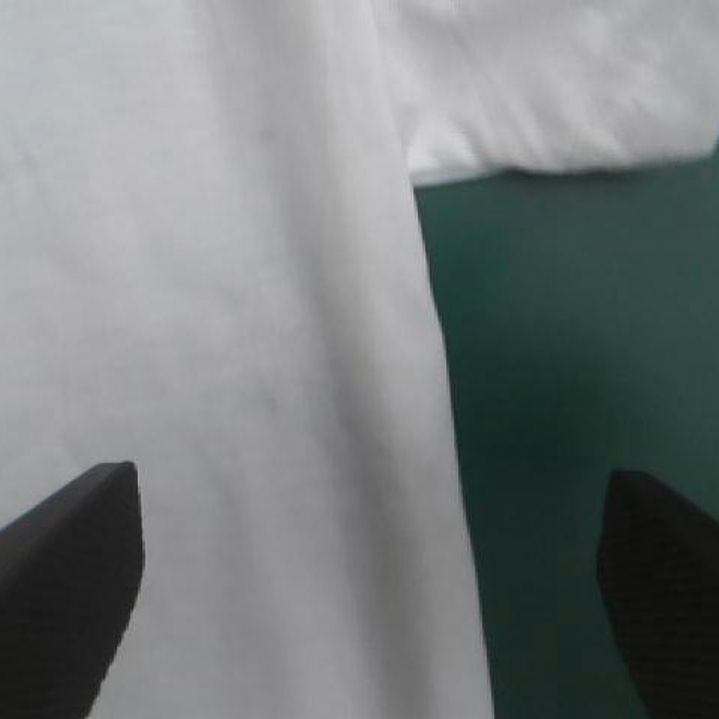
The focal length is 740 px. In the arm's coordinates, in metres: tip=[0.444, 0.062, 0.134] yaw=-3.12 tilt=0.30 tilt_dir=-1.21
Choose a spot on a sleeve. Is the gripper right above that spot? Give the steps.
Sleeve: pixel (575, 90)
Where the gripper would land: (390, 447)
Gap right in the picture ≈ 0.038 m
Gap up in the picture ≈ 0.080 m
Picture right, in the arm's axes = (cos(yaw), sin(yaw)) = (cos(-3.12), sin(-3.12)) = (-1.000, -0.022)
Picture up, in the arm's axes = (-sin(yaw), cos(yaw)) = (0.022, -1.000)
Move = gap right × picture right + gap up × picture up = 0.038 × (-1.000, -0.022) + 0.080 × (0.022, -1.000) = (-0.036, -0.081) m
New position = tip + move = (0.444, 0.062) + (-0.036, -0.081) = (0.408, -0.019) m
Length of the move = √((-0.036)² + (-0.081)²) = 0.089 m
Lined up (within 0.02 m)? 0.089 ≥ 0.02, so no
